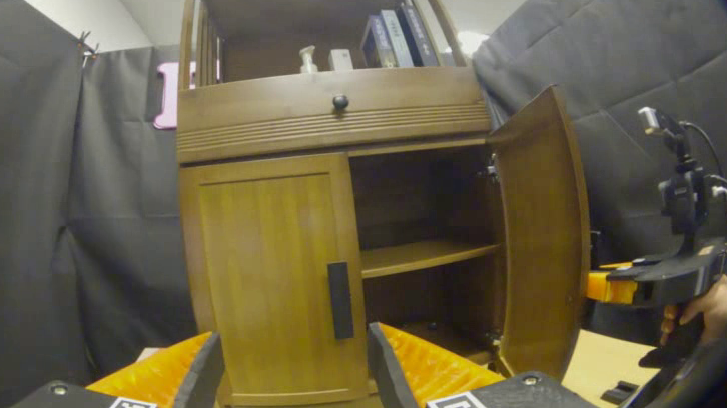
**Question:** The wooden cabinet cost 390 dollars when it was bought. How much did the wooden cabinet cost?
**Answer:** 390 dollars

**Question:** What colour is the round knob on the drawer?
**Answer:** The drawer knob is black.

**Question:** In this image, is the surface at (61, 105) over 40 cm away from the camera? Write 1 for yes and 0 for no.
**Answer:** 1

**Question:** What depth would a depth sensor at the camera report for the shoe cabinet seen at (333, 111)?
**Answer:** About 55.9 cm.

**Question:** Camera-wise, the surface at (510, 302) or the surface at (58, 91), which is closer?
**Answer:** The surface at (510, 302).

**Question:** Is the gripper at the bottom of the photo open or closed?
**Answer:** The gripper is open.

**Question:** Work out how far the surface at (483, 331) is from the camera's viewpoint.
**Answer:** About 68.0 cm.

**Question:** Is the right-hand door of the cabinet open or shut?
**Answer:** The right-hand door is open.

